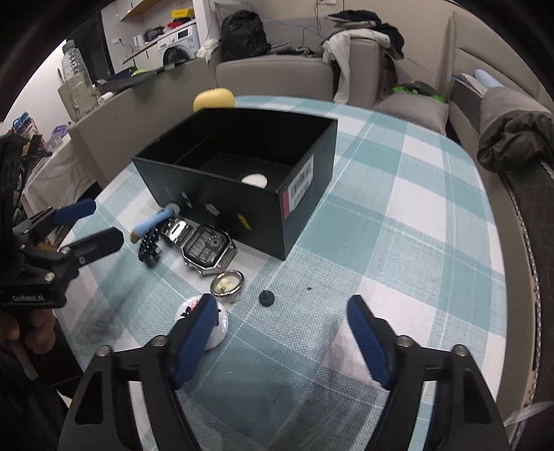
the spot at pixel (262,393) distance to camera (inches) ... 4.4
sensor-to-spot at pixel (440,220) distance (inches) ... 7.2
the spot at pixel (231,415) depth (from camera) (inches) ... 4.0
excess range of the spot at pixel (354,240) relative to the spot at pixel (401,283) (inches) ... 1.1
